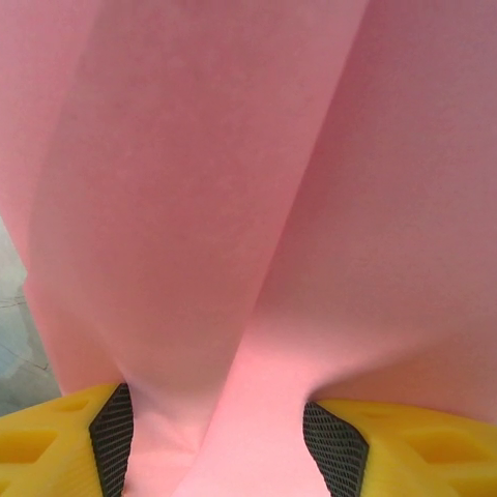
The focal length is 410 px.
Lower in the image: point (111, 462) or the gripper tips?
Point (111, 462).
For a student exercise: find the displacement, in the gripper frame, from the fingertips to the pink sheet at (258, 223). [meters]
Right by 0.004 metres, up by 0.049 metres, back by 0.012 metres.
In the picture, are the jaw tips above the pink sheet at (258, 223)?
No.
